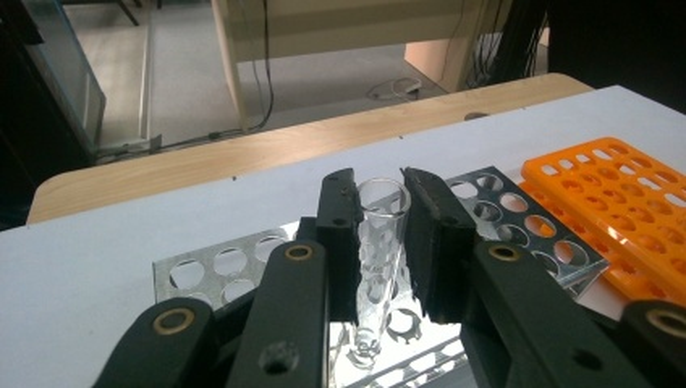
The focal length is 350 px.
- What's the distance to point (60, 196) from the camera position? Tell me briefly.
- Roughly 367 mm from the viewpoint.
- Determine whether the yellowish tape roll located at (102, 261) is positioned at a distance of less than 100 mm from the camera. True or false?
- I can't spot any yellowish tape roll.
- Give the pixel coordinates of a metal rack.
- (503, 201)
